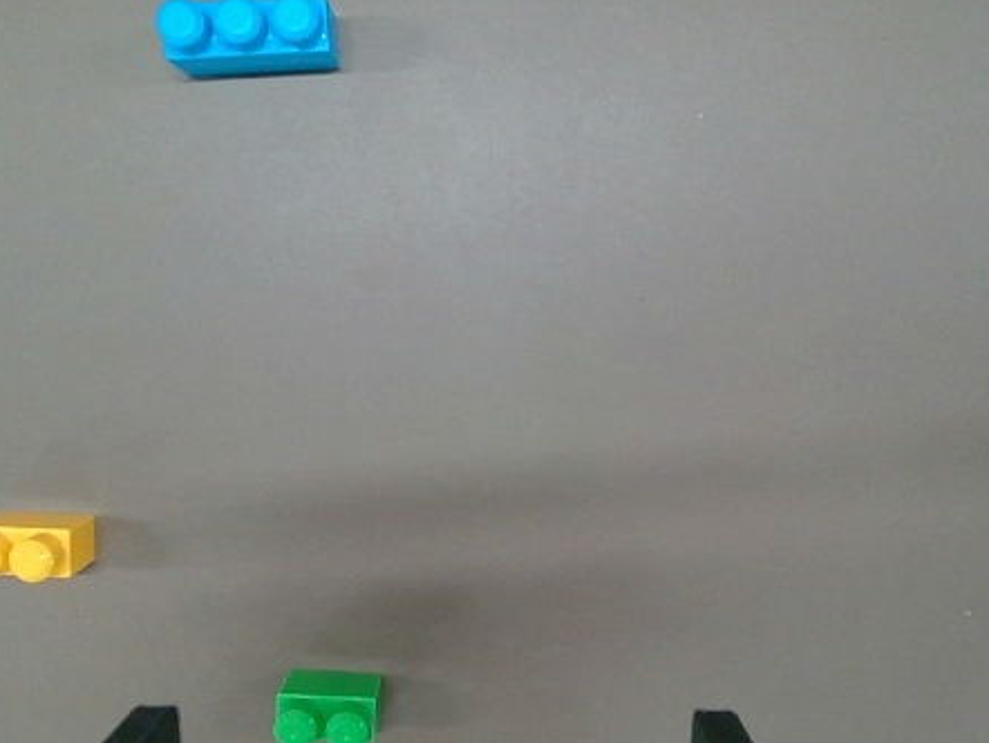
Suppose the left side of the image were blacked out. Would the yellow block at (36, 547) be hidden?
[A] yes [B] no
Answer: [A]
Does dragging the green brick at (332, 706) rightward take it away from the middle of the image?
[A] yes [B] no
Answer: [B]
